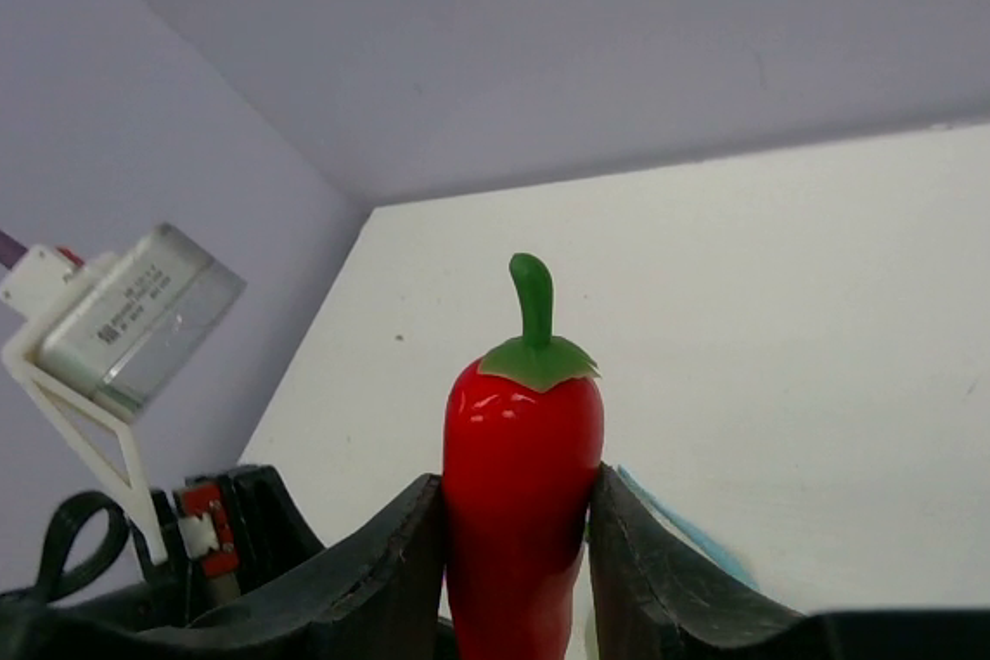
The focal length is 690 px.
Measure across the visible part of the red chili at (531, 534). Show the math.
True span ≈ 2.6 cm
Endpoints: (449, 540), (582, 531)
Span in pixels = √((582 − 449)² + (540 − 531)²) = 133 px
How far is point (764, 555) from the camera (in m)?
0.381
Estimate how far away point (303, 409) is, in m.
0.691
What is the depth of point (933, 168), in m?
0.452
